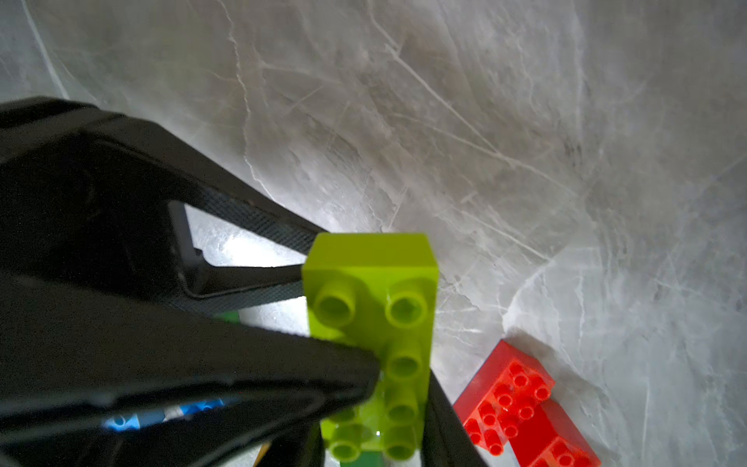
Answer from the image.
Input: How should the jaws travel relative to themselves to get to the lime long brick?
Output: Left by 1 mm, up by 52 mm, back by 11 mm
